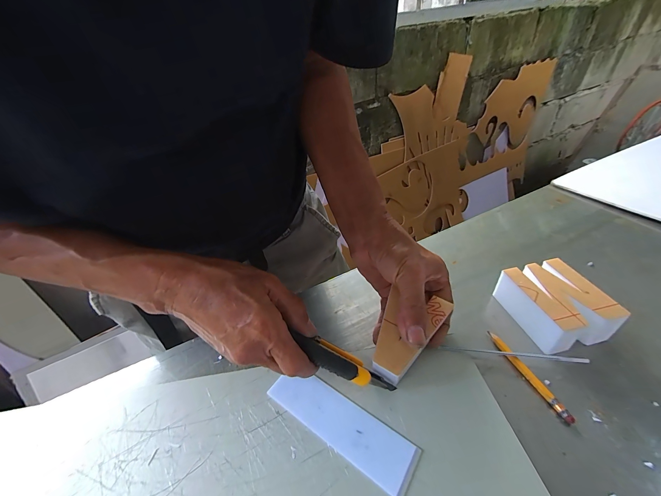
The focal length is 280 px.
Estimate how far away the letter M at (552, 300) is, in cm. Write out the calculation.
Edges: (504, 269), (600, 342)
Real span parallel to the image plane ≈ 12.9 cm
Span in pixels = √((600 − 504)² + (342 − 269)²) = 121 px
Depth = focal length × real span / span in pixels = 280 × 12.9 / 121 = 29.9 cm
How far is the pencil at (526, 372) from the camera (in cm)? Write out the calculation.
Edges: (489, 332), (573, 423)
Real span parallel to the image plane ≈ 11.6 cm
Span in pixels = √((573 − 489)² + (423 − 332)²) = 124 px
Depth = focal length × real span / span in pixels = 280 × 11.6 / 124 = 26.2 cm
